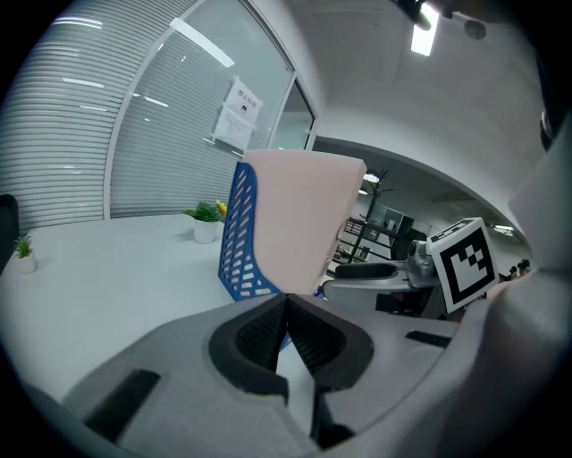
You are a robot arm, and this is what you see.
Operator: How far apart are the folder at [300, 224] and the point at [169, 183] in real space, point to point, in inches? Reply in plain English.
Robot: Looks like 33.2 inches.
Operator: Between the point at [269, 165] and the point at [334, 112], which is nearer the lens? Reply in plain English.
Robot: Pretty sure it's the point at [269, 165].
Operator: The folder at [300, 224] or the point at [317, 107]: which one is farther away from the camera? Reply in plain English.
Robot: The point at [317, 107], I'd say.
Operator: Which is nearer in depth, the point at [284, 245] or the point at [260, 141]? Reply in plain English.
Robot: The point at [284, 245] sits closer.
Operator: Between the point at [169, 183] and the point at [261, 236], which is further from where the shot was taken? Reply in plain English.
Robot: The point at [169, 183].
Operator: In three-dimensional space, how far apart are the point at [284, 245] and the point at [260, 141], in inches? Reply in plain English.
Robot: Roughly 47.6 inches.
